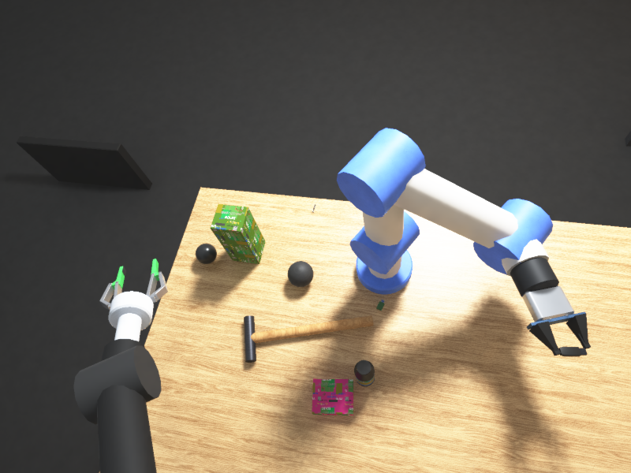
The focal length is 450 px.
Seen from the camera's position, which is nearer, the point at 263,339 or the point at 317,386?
the point at 317,386

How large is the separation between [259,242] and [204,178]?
1.495 metres

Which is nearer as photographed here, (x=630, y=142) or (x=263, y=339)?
(x=263, y=339)

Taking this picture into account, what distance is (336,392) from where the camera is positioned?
39.78 inches

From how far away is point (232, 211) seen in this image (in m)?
1.077

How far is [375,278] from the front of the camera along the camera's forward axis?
3.658ft

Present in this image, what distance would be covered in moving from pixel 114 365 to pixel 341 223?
68.2cm

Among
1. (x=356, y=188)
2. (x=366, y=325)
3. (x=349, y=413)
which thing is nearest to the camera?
(x=356, y=188)

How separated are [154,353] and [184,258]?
0.266m

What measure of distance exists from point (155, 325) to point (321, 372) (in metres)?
0.452

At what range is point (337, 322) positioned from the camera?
108.8cm

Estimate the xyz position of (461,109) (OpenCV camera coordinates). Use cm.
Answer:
(83.4, -72.2, 256.1)

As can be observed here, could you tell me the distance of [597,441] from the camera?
926 millimetres

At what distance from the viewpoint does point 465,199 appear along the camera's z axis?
82.8 cm

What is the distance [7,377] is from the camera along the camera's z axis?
2159 millimetres

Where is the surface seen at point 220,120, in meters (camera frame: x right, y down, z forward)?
(-0.584, -0.715, 2.759)

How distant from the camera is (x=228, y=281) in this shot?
1200 mm

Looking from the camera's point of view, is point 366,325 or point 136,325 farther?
point 366,325

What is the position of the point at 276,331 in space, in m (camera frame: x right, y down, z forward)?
(-0.095, 0.232, 1.095)

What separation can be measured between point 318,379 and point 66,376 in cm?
164.5

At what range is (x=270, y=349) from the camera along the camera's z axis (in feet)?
3.612

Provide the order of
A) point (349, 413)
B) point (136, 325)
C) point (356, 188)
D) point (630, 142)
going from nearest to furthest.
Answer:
point (356, 188) < point (136, 325) < point (349, 413) < point (630, 142)

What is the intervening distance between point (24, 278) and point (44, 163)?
0.648 metres
